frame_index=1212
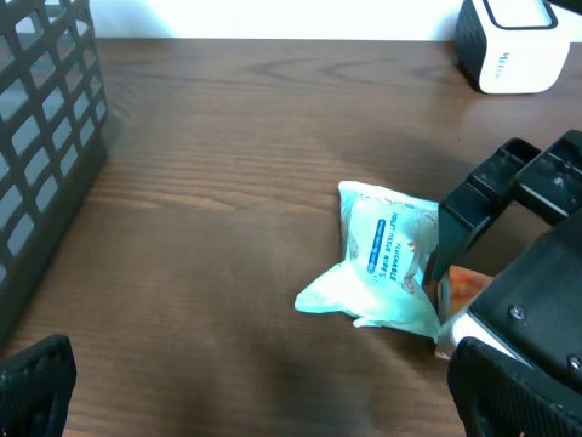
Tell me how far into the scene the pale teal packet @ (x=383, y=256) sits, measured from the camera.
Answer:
237 mm
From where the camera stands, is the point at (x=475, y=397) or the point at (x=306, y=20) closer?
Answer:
the point at (x=475, y=397)
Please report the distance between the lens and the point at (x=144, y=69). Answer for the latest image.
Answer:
467 mm
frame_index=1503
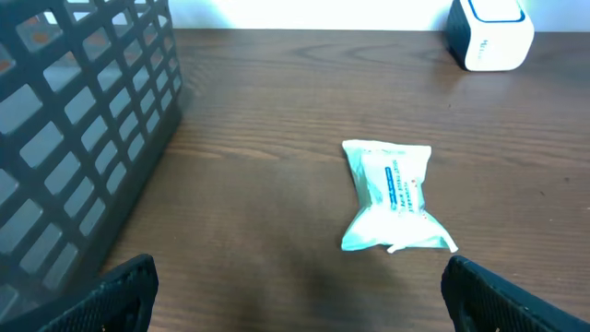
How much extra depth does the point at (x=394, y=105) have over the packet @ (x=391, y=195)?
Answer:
146 mm
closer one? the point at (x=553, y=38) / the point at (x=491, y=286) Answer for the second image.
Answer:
the point at (x=491, y=286)
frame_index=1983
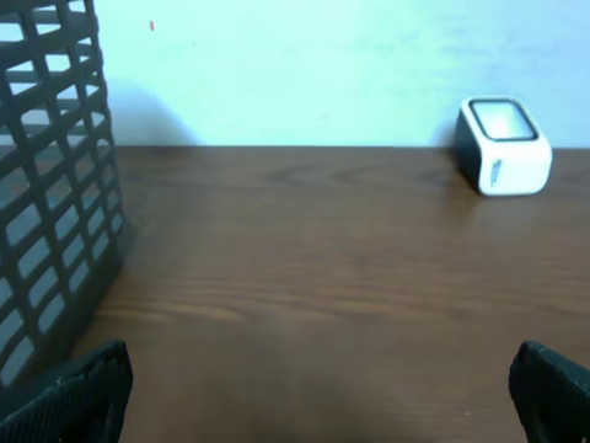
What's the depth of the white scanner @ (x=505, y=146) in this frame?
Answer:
435 mm
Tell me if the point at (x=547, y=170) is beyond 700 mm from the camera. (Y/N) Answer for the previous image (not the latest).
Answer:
N
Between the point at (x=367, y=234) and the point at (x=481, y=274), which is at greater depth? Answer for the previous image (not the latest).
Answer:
the point at (x=367, y=234)
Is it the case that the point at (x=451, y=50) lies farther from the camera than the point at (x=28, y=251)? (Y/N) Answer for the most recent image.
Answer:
Y
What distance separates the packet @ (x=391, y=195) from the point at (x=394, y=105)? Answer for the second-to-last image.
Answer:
183 mm
